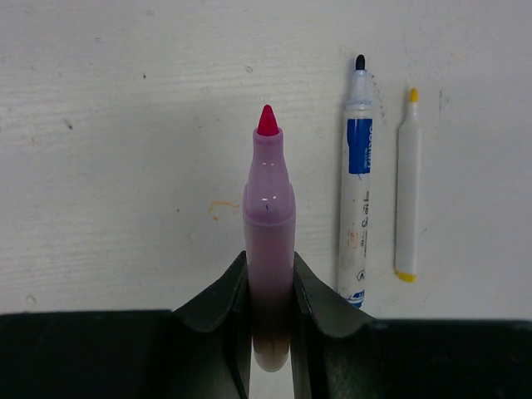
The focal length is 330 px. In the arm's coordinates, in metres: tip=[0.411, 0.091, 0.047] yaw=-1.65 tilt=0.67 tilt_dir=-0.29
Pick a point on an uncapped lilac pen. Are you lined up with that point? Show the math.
Uncapped lilac pen: at (268, 199)
Where the gripper would land if it went straight down: (269, 244)
Error right in the image ~ -0.010 m
Error up in the image ~ 0.033 m
Image right, in the arm's axes = (cos(yaw), sin(yaw)) = (cos(-1.65), sin(-1.65)) = (-0.079, -0.997)
Image up, in the arm's axes = (-sin(yaw), cos(yaw)) = (0.997, -0.079)
Move = error right * image right + error up * image up = -0.010 * (-0.079, -0.997) + 0.033 * (0.997, -0.079) = (0.034, 0.007) m
Goal = tip + move = (0.411, 0.091) + (0.034, 0.007) = (0.445, 0.098) m
Distance to move = sqrt(0.034**2 + 0.007**2) = 0.035 m
Lined up (within 0.02 m)? 0.035 >= 0.02, so no
